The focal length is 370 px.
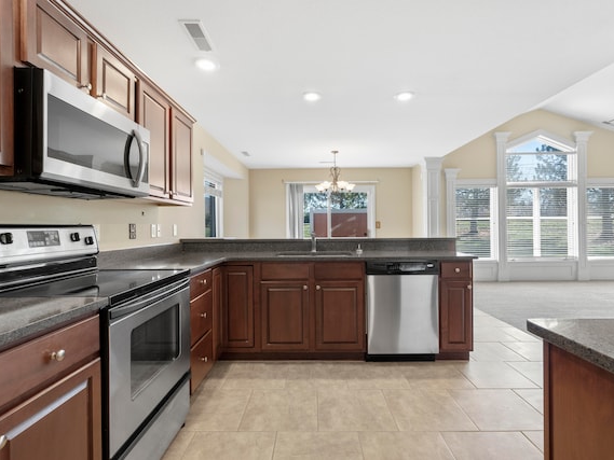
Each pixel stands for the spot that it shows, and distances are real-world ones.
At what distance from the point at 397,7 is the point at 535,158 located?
706 centimetres

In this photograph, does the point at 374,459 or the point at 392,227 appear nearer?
the point at 374,459

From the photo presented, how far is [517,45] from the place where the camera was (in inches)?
104

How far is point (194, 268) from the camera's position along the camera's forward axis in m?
2.30

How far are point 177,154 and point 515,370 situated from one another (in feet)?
10.1

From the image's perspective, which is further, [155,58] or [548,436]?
[155,58]

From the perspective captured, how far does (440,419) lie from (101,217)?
2.41 m

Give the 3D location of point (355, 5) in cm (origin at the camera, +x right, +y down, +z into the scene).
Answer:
(28, -130, 215)

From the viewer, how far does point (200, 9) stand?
212 cm

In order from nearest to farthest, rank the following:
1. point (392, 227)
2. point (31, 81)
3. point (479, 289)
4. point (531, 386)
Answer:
point (31, 81) < point (531, 386) < point (479, 289) < point (392, 227)

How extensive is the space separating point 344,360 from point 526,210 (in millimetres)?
6516

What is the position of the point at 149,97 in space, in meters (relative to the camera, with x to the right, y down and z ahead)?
(-1.02, -0.86, 2.40)

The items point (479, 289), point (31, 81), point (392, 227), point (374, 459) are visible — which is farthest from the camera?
point (392, 227)

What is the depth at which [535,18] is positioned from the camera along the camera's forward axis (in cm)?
231

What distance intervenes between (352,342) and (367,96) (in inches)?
92.8

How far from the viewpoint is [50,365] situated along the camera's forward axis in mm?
1055

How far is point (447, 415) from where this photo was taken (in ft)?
7.10

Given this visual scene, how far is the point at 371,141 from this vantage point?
224 inches

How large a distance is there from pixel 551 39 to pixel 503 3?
2.36ft

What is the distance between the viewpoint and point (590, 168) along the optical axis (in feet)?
25.2

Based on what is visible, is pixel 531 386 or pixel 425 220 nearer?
pixel 531 386

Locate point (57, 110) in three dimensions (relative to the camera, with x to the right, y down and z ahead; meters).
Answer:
(-0.97, -0.47, 1.44)

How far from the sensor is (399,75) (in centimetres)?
316
